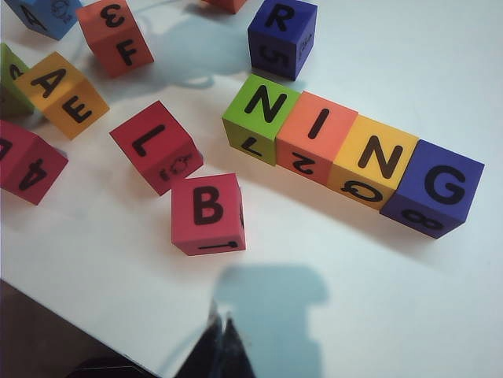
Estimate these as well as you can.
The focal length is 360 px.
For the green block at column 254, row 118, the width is 4.8 cm.
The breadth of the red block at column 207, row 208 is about 5.3 cm.
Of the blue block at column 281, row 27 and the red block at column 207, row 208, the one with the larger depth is the blue block.
